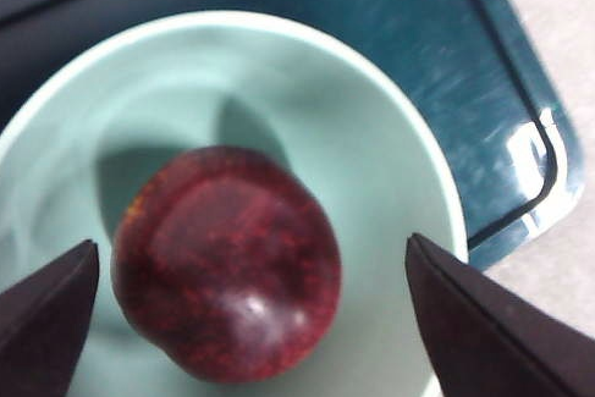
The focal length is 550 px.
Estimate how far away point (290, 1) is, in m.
0.20
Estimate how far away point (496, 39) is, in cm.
21.7
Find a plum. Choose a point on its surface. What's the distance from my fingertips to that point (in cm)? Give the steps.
Where the fingertips would meet: at (259, 252), depth ≈ 12.3 cm
Plum: at (227, 281), depth ≈ 12.9 cm
Forward = object depth - fingertip depth = 12.9 - 12.3 = 0.6 cm
Right of the fingertips ≈ -0.7 cm
Down from the fingertips ≈ 0.8 cm
Total distance = √(forward² + right² + down²) = √(0.6² + (-0.7)² + 0.8²) = 1.2 cm
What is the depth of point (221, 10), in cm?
19.4
